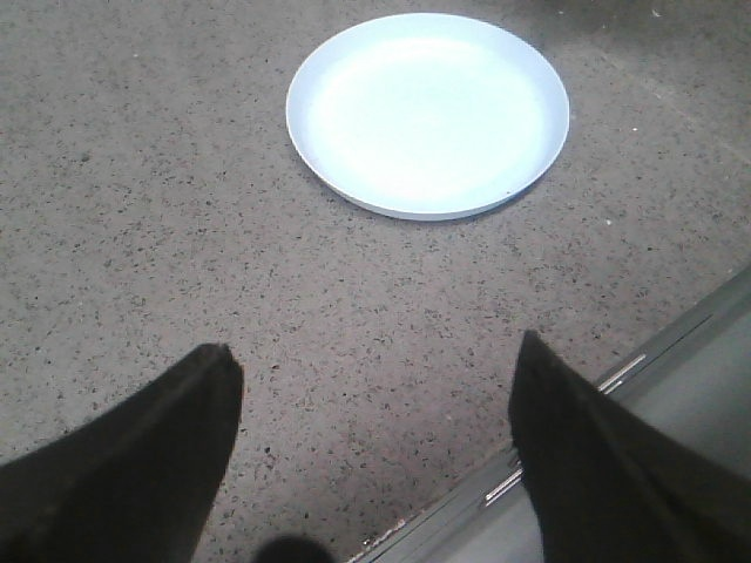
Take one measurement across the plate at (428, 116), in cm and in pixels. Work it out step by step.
Physical span ~ 18.1 cm
Edge pixels: (286, 116), (568, 116)
Span in pixels = 568 - 286 = 282 px
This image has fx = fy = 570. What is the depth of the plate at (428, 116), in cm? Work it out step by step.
Depth = focal length * physical span / span in pixels = 570 * 18.1 / 282 = 36.6 cm
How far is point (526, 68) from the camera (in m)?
0.401
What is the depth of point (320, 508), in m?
0.261
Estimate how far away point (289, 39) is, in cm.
44.1
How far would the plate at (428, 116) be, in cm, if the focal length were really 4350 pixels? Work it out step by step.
Depth = focal length * physical span / span in pixels = 4350 * 18.1 / 282 = 279.2 cm
